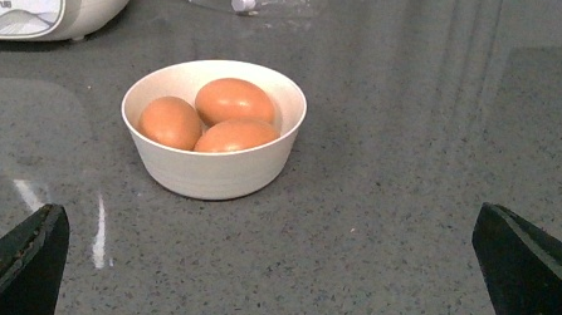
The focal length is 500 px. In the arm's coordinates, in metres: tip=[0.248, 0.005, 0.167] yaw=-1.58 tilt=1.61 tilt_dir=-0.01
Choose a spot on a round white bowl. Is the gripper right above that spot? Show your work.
Round white bowl: at (214, 163)
Going straight down, the gripper lands: below the picture
Gap right in the picture ≈ -0.016 m
Gap up in the picture ≈ 0.158 m
Picture right, in the arm's axes = (cos(yaw), sin(yaw)) = (cos(-1.58), sin(-1.58)) = (-0.009, -1.000)
Picture up, in the arm's axes = (-sin(yaw), cos(yaw)) = (1.000, -0.009)
Move = gap right · picture right + gap up · picture up = -0.016 · (-0.009, -1.000) + 0.158 · (1.000, -0.009) = (0.158, 0.015) m
New position = tip + move = (0.248, 0.005) + (0.158, 0.015) = (0.406, 0.020) m
Distance to move = √(0.158² + 0.015²) = 0.159 m
Lined up (within 0.02 m)? 0.159 ≥ 0.02, so no
